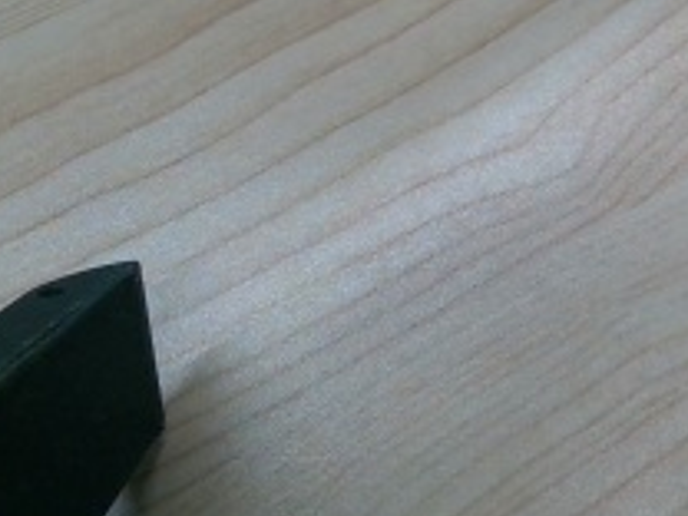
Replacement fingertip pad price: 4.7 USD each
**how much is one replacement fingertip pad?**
4.7 USD

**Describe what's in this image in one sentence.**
A pale wood-grain surface fills the view, with a dark, angular piece, probably part of the gripper, poking in at the lower left.

**In this image, which is closer: pixel <90, 461> or the table near <487, 140>? Answer in a sentence.**
Of pixel <90, 461> and the table near <487, 140>, the one in front from the camera's view is pixel <90, 461>.

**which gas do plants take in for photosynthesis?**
Carbon dioxide

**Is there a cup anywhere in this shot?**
No, there's no cup in view.

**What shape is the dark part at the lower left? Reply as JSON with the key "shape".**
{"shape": "angular, wedge-like block"}

